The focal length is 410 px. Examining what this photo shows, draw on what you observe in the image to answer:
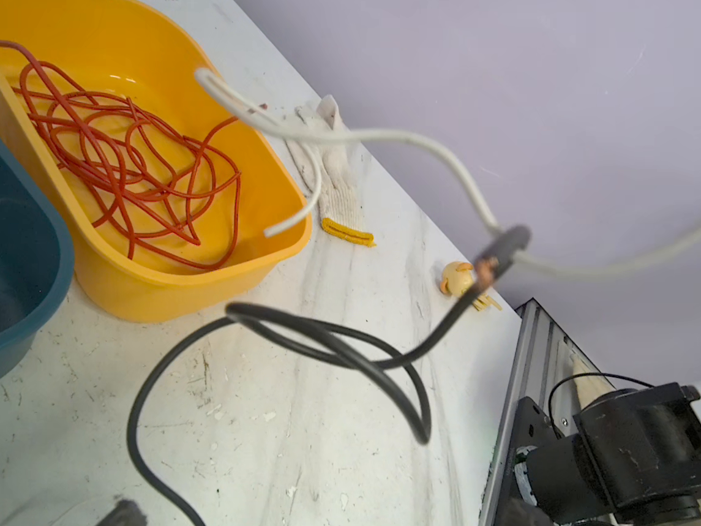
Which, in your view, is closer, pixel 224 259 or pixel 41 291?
pixel 41 291

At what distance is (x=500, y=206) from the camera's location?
24.64 inches

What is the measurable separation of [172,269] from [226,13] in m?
0.429

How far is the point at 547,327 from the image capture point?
62.7cm

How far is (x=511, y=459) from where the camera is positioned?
0.396 meters

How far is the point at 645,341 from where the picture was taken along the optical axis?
60.6 cm

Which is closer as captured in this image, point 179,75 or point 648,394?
point 648,394

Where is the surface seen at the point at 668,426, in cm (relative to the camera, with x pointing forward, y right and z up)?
(30.1, 22.7, -11.0)

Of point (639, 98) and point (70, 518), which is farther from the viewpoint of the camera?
point (639, 98)

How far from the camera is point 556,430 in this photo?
1.503ft

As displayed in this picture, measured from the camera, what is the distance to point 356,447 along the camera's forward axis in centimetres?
30.1

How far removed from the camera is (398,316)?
423mm

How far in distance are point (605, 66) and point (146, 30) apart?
1.644ft

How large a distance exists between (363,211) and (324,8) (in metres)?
0.336

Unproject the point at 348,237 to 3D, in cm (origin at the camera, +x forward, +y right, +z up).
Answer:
(44.0, -0.4, 2.4)

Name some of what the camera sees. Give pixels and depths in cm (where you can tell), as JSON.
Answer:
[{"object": "white cable", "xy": [396, 135]}, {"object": "yellow tub", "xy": [148, 296], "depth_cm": 22.1}, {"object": "black cable", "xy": [133, 414]}]

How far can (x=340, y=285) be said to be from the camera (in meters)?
0.397

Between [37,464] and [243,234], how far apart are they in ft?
0.671
